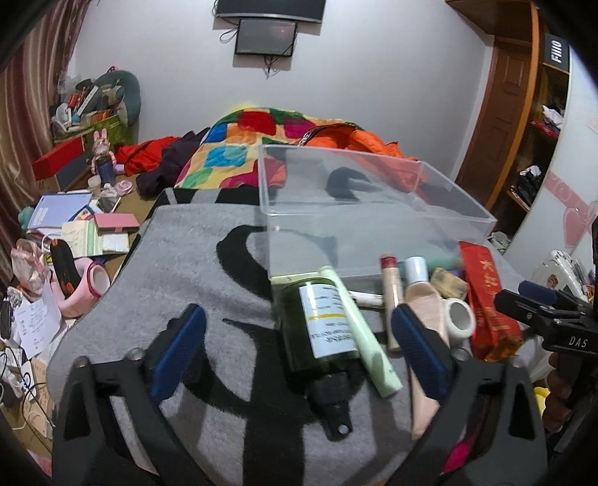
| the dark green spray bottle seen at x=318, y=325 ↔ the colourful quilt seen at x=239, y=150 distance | 68.2 centimetres |
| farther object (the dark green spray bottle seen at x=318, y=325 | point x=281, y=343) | point x=281, y=343 |
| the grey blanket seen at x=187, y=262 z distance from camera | 19.1 centimetres |
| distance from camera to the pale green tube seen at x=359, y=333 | 14.0 centimetres |
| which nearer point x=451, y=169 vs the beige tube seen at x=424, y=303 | the beige tube seen at x=424, y=303 |
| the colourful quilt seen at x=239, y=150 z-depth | 67.4 centimetres |
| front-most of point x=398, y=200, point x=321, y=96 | point x=398, y=200 |
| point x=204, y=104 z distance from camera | 139.4 centimetres |
